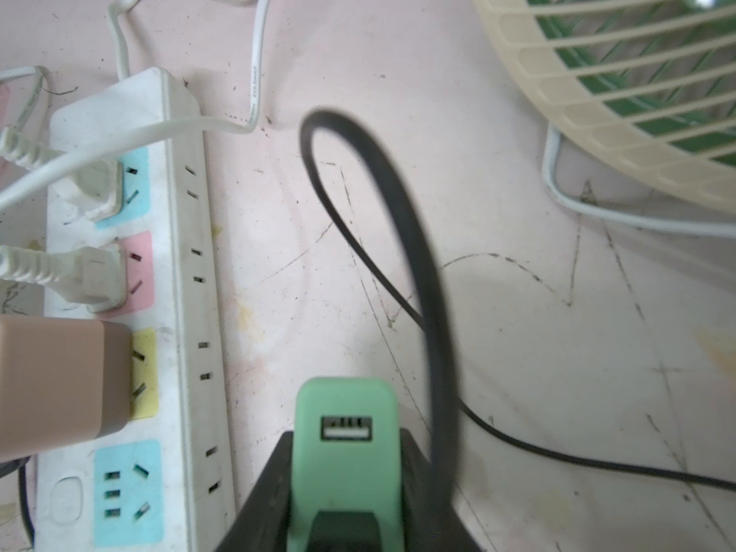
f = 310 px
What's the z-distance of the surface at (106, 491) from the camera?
Estimated at 4.6 in.
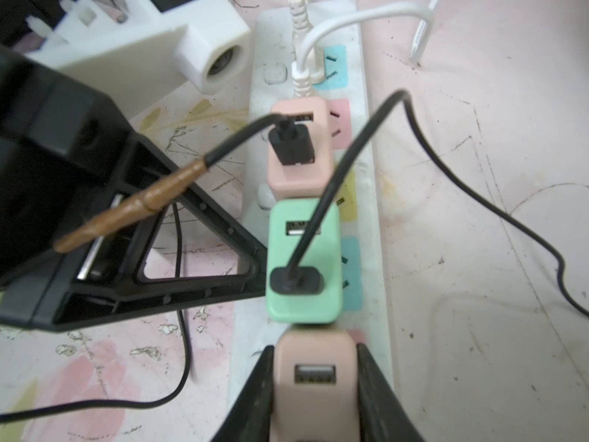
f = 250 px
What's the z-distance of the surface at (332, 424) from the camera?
Estimated at 2.9 in.
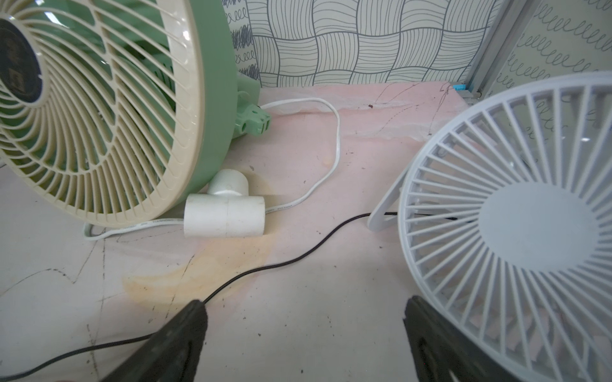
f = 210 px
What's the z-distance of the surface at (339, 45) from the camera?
Estimated at 15.0 in.
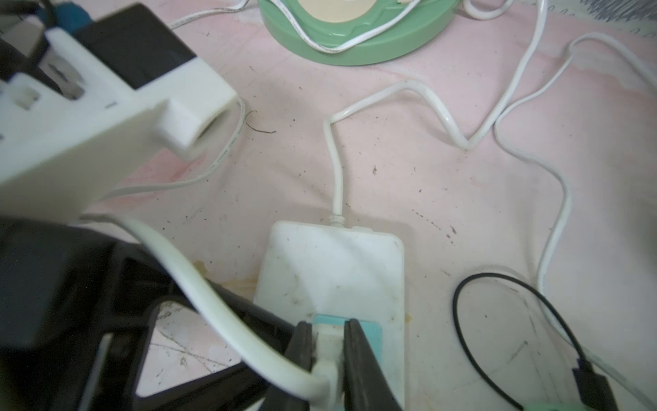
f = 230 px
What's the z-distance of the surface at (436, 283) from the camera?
Estimated at 5.8 in.
